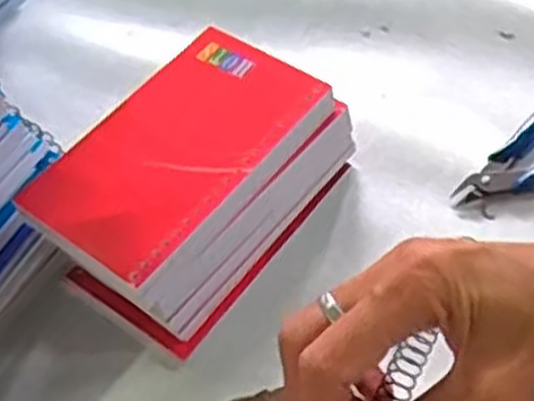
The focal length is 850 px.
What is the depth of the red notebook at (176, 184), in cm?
39.1
